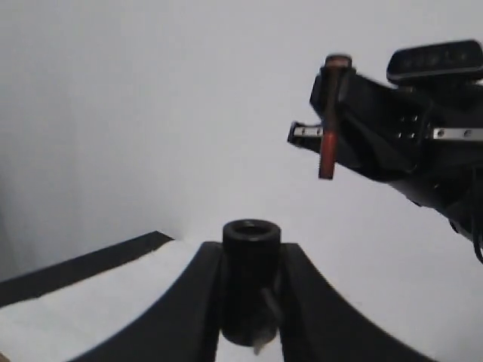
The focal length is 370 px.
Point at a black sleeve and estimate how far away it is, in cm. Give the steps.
Pixel: (251, 291)
Opposite edges: (252, 347), (253, 219)
Apparent size = sqrt((253 - 252)^2 + (347 - 219)^2) = 128 px
Real size ≈ 3.8 cm
Distance = focal length * real size / apparent size = 370 * 3.8 / 128 = 11.0 cm
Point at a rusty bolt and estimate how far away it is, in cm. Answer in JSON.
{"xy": [328, 127], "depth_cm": 22.7}
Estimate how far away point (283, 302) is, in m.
0.103
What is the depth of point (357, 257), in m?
0.677
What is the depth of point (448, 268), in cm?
60.6
